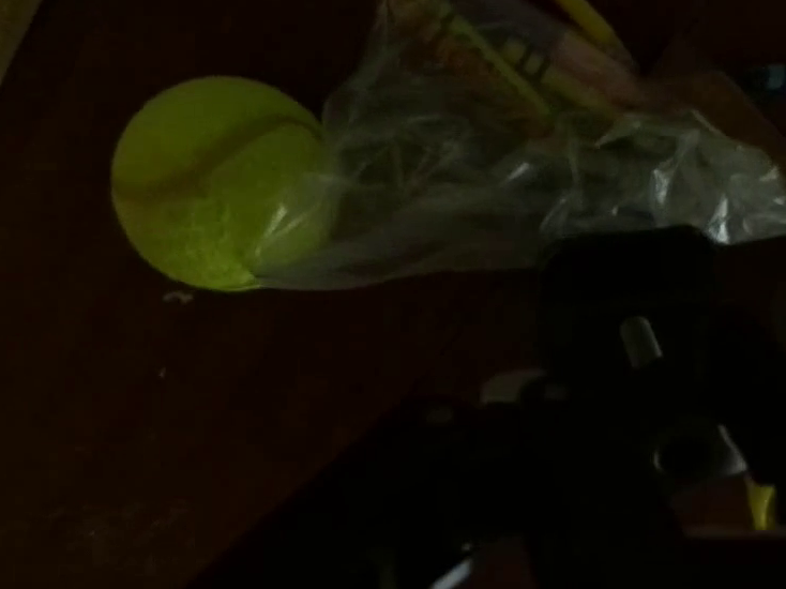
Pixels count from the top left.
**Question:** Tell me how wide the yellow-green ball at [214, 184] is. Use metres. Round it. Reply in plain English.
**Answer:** The real width of the yellow-green ball at [214, 184] is roughly 0.06 metres.

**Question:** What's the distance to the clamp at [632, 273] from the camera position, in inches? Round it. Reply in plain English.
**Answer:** From the lens, the clamp at [632, 273] is about 8 inches away.

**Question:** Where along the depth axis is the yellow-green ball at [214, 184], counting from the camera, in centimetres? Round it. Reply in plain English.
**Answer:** From the lens, the yellow-green ball at [214, 184] is about 21 centimetres away.

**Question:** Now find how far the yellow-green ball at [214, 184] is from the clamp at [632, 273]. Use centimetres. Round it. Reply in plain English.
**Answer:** The estimated distance from the yellow-green ball at [214, 184] to the clamp at [632, 273] is 11 centimetres.

